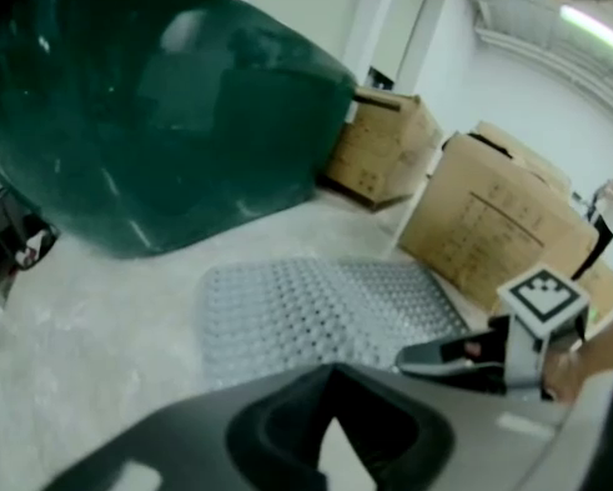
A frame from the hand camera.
Q: Give an estimate of the distance between the spot at x=385, y=309 and the spot at x=260, y=326. In centimeters, please.
A: approx. 29.1 cm
Q: What's the z-distance of the spot at x=385, y=309 from the camera (centimeters)?
A: approx. 41.3 cm
Q: Along the viewing direction, how far away is the spot at x=196, y=179 (centimeters)?
A: approx. 39.0 cm
Q: What depth does the camera see the spot at x=236, y=246 at (centimeters)?
A: approx. 51.7 cm
Q: I'd like to know which is nearer the camera: the spot at x=260, y=210 or the spot at x=206, y=371.
A: the spot at x=206, y=371
Q: What's the distance to the spot at x=468, y=196 from the camera position (centimeters)?
A: approx. 43.5 cm
Q: quick q: the spot at x=260, y=326 under 20 cm from the cam? Return a boolean.
A: false
Q: Say how far the spot at x=260, y=210 is from the spot at x=196, y=179. In centimeters, please.
A: approx. 25.2 cm
